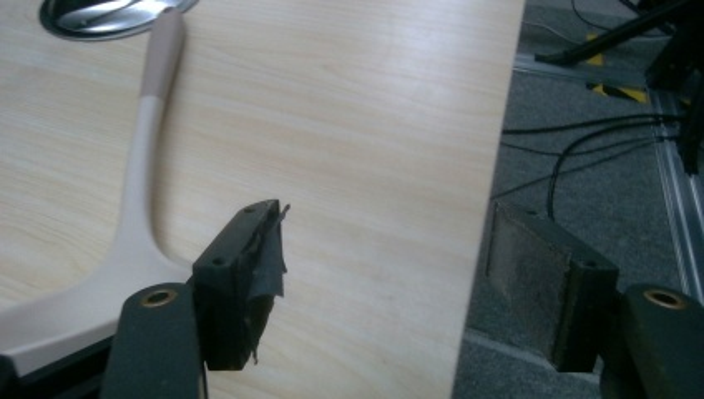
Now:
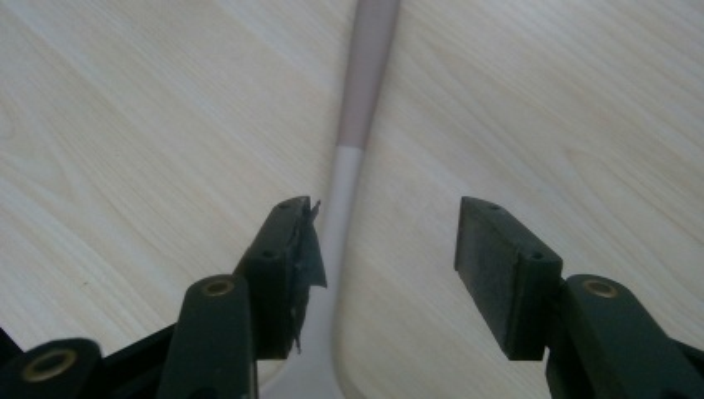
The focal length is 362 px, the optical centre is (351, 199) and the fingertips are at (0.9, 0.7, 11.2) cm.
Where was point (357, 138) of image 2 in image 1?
[155, 90]
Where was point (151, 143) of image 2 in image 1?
out of view
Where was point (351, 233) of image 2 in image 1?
[159, 156]
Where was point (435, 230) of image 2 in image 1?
[253, 141]
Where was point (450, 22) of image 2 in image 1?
[225, 32]
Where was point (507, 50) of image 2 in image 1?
[267, 33]
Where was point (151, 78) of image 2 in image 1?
out of view
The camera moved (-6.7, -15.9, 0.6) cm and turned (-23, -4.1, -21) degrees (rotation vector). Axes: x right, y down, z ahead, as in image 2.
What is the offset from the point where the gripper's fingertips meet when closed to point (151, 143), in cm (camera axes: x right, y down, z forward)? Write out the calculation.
In image 1: out of view, so can't triangulate
Depth ≈ 19.4 cm
Right of the camera = (x - centre x) * depth / focal length = (151 - 351) * 19.4 / 362 = -10.7 cm
Down from the camera = (y - centre y) * depth / focal length = (143 - 199) * 19.4 / 362 = -3.0 cm
Offset = (right, down, depth) - fingertips = (-10.7, -3.0, 19.4) - (0.9, 0.7, 11.2) = (-11.6, -3.7, 8.2) cm
Would the fingertips close on that exact spot? no
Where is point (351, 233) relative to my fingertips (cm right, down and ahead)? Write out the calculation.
In image 1: (159, 156)
Lens distortion: small
Without the rotation = (159, 156) rotated by (23, 4.1, 21) degrees = (220, -77)
Shift in y = -77 - 233 = -310 px
Pixels from centre = -77 - 199 = -276 px
Depth = (focal length * move down - pixels from centre * move ahead) / shift = (362 * (-15.9) - (-276) * 0.6) / (-310) = (-5755.8 - (-165.6)) / (-310) = -5590.2 / (-310) = 18.0 cm
Right of the camera = (x - centre x) * depth / focal length = (351 - 351) * 18.0 / 362 = 0.0 cm
Down from the camera = (y - centre y) * depth / focal length = (233 - 199) * 18.0 / 362 = 1.7 cm
Offset = (right, down, depth) - fingertips = (0.0, 1.7, 18.0) - (0.9, 0.7, 11.2) = (-0.9, 1.0, 6.8) cm
Would the fingertips close on that exact spot? no
